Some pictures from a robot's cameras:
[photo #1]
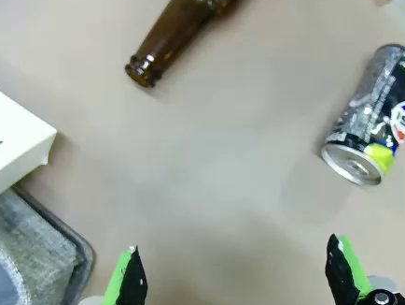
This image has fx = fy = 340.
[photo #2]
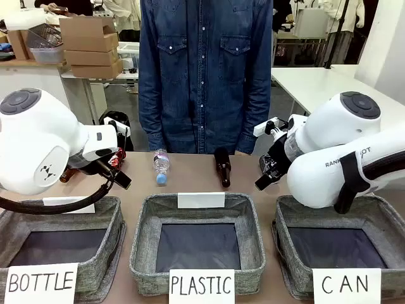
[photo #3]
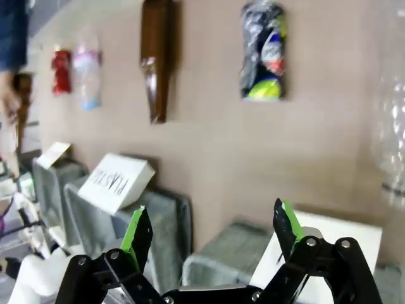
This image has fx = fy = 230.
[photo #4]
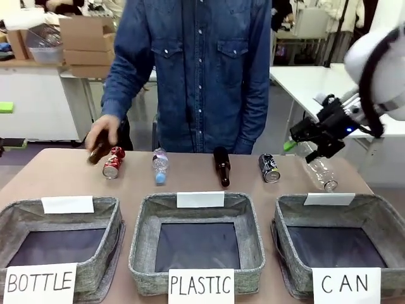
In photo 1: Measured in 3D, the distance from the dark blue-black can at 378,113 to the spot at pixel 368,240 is 4 in.
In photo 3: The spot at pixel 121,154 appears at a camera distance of 18 in.
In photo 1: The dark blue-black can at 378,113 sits 9 in from the camera.
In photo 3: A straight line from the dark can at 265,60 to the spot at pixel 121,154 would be 14 in long.
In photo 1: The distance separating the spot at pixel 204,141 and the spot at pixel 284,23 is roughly 5 in.
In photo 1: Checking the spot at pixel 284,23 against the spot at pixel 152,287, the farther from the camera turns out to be the spot at pixel 284,23.
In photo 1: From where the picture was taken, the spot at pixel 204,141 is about 10 in away.
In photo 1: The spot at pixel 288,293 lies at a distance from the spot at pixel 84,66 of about 9 in.
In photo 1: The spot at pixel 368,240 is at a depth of 10 in.
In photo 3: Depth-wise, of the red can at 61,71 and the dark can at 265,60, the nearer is the dark can.
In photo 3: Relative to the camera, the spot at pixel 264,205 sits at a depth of 12 in.
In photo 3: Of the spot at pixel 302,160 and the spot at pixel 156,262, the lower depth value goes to the spot at pixel 302,160.
